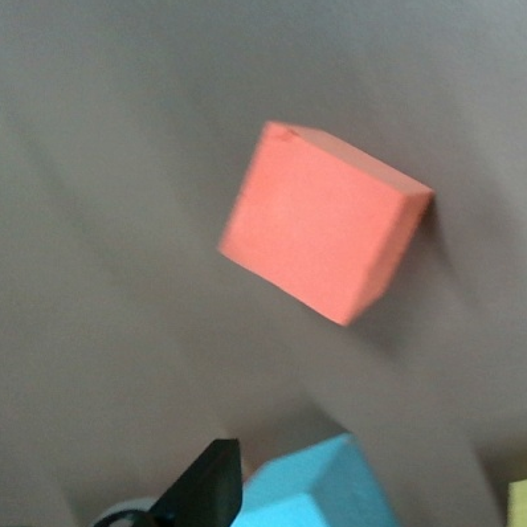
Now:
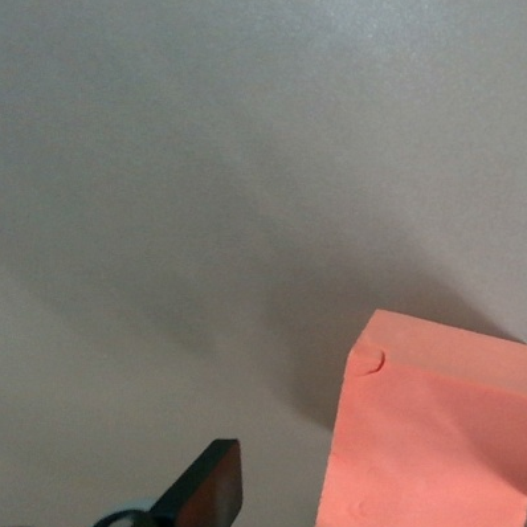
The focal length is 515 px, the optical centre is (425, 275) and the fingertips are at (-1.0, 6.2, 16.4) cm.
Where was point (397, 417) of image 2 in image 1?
[293, 177]
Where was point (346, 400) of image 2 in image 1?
[258, 156]
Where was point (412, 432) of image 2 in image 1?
[302, 189]
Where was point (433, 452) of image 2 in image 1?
[314, 204]
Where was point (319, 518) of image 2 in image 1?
[222, 242]
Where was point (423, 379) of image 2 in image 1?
[319, 156]
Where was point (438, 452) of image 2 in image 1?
[318, 204]
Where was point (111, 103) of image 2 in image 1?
out of view
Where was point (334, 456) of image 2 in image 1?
[242, 196]
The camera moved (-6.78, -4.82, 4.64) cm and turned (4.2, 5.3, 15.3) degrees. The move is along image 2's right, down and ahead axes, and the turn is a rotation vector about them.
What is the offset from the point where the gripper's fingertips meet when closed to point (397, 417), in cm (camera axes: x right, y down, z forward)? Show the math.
In image 1: (293, 177)
Lens distortion: small
Without the rotation = (293, 177) rotated by (-4.2, -5.3, -15.3) degrees = (226, 258)
Shift in x = 226 − 397 = -171 px
Pixels from centre = 226 − 425 = -199 px
Depth = (focal length × move right − pixels from centre × move ahead) ÷ shift = (515 × (-6.78) − (-199) × 4.64) ÷ (-171) = (-3491.7 − (-923.36)) ÷ (-171) = -2568.34 ÷ (-171) = 15.0 cm
Right of the camera = (x − centre x) × depth ÷ focal length = (397 − 425) × 15.0 ÷ 515 = -0.8 cm
Down from the camera = (y − centre y) × depth ÷ focal length = (417 − 275) × 15.0 ÷ 515 = 4.1 cm
From the fingertips = (right, down, depth) − fingertips = (-0.8, 4.1, 15.0) − (-1.0, 6.2, 16.4) = (0.2, -2.1, -1.4) cm
Is that point where the fingertips would close? no
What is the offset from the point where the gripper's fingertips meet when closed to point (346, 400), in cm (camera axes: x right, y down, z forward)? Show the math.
In image 1: (258, 156)
Lens distortion: small
Without the rotation = (258, 156) rotated by (-4.2, -5.3, -15.3) degrees = (185, 247)
Shift in x = 185 − 346 = -161 px
Pixels from centre = 185 − 425 = -240 px
Depth = (focal length × move right − pixels from centre × move ahead) ÷ shift = (515 × (-6.78) − (-240) × 4.64) ÷ (-161) = (-3491.7 − (-1113.6)) ÷ (-161) = -2378.1 ÷ (-161) = 14.8 cm
Right of the camera = (x − centre x) × depth ÷ focal length = (346 − 425) × 14.8 ÷ 515 = -2.3 cm
Down from the camera = (y − centre y) × depth ÷ focal length = (400 − 275) × 14.8 ÷ 515 = 3.6 cm
From the fingertips = (right, down, depth) − fingertips = (-2.3, 3.6, 14.8) − (-1.0, 6.2, 16.4) = (-1.3, -2.6, -1.6) cm
Is that point where the fingertips would close? no
